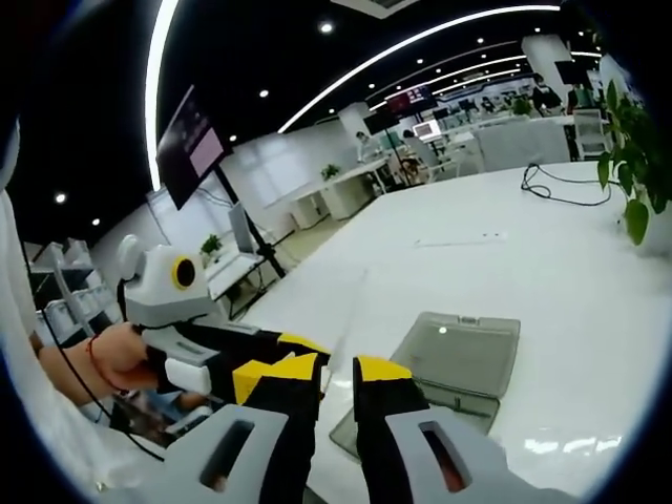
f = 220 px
Q: How far off is the surface at (276,194) from whoever took this picture? Use a full sentence.
A: The camera sees the surface at (276,194) at a depth of 16.9 ft.
Q: How far off is the surface at (445,103) from whoever took this picture? Use a full sentence.
A: The camera sees the surface at (445,103) at a depth of 16.0 ft.
Q: How far off is the surface at (363,87) from whoever took this picture? Use a full sentence.
A: The camera sees the surface at (363,87) at a depth of 14.8 ft.
Q: How far off is the surface at (510,286) from whoever took this picture? Use a full sentence.
A: The camera sees the surface at (510,286) at a depth of 1.0 ft.
Q: How far off is the surface at (368,100) from whoever took this picture? Use a full sentence.
A: The camera sees the surface at (368,100) at a depth of 16.8 ft.
